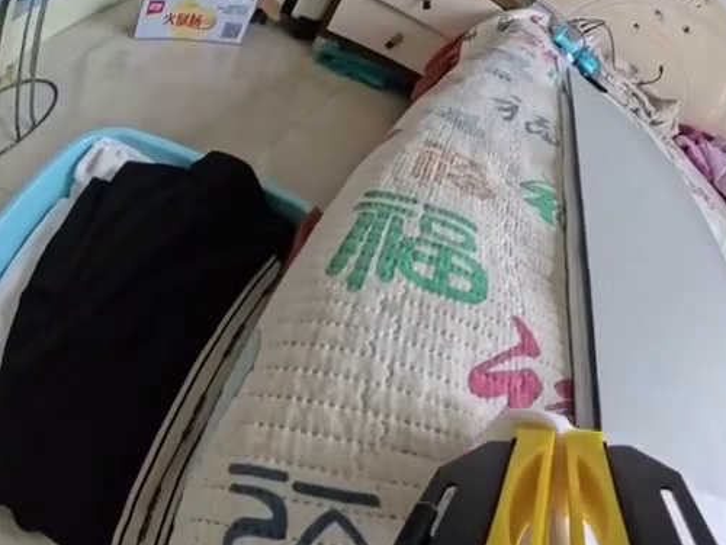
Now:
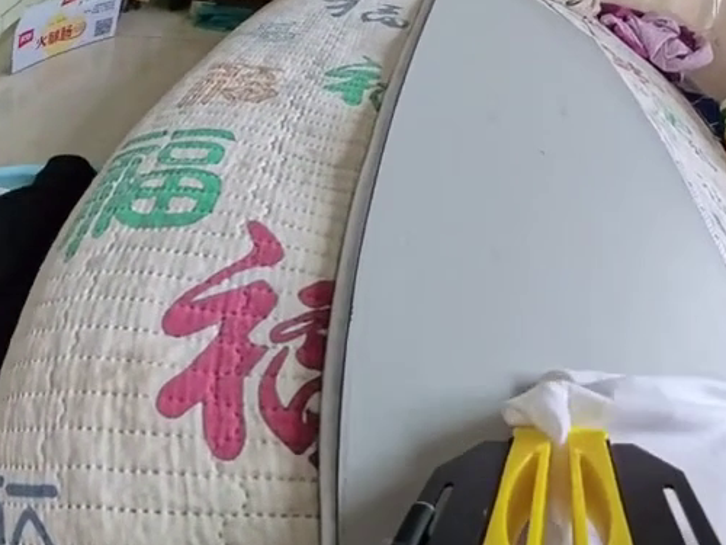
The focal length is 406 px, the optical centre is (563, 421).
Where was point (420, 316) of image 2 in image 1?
[632, 421]
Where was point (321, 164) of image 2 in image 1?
[540, 276]
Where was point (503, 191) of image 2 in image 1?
[657, 325]
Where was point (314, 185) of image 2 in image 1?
[541, 294]
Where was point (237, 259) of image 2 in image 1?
[511, 346]
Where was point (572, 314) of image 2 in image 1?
[704, 431]
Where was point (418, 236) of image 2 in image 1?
[622, 358]
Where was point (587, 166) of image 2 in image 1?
[696, 304]
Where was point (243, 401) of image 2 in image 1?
hidden
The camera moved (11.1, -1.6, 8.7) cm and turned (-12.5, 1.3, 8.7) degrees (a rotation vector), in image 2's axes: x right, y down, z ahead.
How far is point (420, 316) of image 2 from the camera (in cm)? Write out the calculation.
Same point in image 1: (632, 421)
Lens distortion: too large to triangulate
Estimated depth ≈ 19.6 cm
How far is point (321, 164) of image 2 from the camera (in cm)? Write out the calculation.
Same point in image 1: (540, 276)
Lens distortion: too large to triangulate
Estimated depth ≈ 20.8 cm
